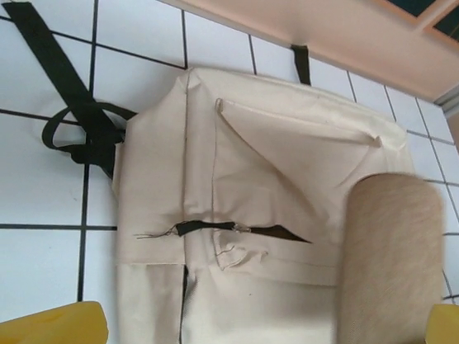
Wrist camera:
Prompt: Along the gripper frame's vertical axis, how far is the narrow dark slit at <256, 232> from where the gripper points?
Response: down: 0.087 meters

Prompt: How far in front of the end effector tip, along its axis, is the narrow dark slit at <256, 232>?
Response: approx. 0.185 meters

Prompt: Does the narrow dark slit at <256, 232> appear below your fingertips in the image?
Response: no

